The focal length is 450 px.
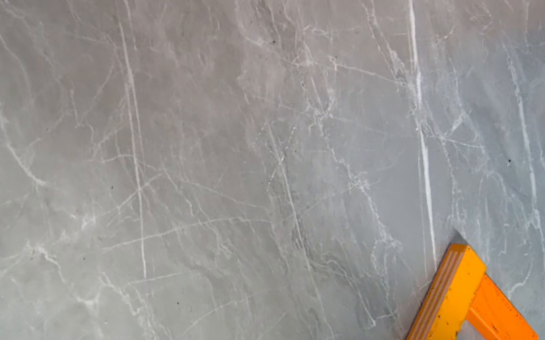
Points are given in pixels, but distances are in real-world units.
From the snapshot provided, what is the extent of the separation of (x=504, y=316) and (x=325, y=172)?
0.633 feet

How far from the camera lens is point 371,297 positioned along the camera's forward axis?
31.2cm

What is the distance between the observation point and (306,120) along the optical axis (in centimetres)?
28.8

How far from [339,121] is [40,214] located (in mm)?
187

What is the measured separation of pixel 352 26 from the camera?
1.026 feet

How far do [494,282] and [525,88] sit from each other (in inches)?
5.87

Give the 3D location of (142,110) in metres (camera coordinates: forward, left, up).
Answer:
(0.225, 0.066, 0.028)

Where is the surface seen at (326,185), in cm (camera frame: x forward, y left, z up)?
(29.4, -3.1, -1.1)

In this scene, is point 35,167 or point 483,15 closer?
point 35,167

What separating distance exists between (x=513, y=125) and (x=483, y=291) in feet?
0.429

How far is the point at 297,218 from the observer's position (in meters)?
0.279

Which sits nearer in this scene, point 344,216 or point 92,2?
point 92,2

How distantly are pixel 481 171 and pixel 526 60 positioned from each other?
0.099 m

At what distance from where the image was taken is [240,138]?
0.849ft

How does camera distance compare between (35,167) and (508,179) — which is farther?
(508,179)

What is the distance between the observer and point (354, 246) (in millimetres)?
305

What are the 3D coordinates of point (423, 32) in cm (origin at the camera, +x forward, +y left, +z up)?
(35.1, -9.8, 8.4)

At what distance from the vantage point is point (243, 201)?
257mm

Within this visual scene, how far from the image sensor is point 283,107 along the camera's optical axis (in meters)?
0.277

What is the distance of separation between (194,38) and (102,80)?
55 millimetres

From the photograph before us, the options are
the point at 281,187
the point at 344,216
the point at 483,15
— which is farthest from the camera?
the point at 483,15

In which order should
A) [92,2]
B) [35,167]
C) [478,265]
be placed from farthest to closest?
[478,265]
[92,2]
[35,167]

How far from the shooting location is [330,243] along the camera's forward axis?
0.963 ft
